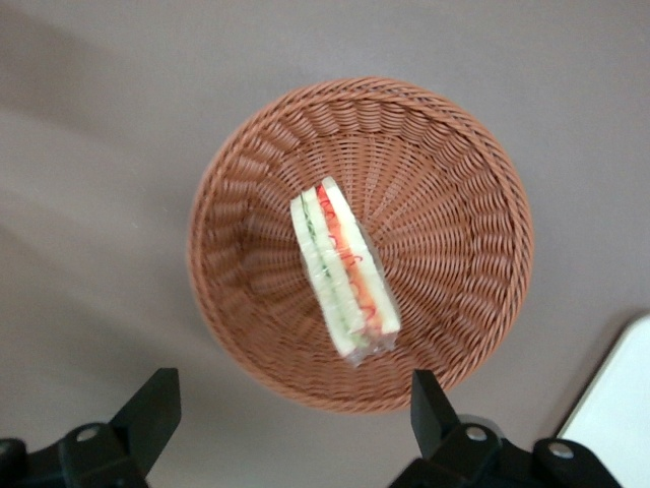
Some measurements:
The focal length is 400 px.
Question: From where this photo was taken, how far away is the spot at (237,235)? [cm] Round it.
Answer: about 37 cm

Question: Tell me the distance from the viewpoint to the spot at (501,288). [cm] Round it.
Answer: about 34 cm

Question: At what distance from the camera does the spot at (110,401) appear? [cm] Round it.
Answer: about 43 cm

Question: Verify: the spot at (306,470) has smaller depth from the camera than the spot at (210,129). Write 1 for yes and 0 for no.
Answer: 0

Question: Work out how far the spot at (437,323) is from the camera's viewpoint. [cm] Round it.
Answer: about 38 cm

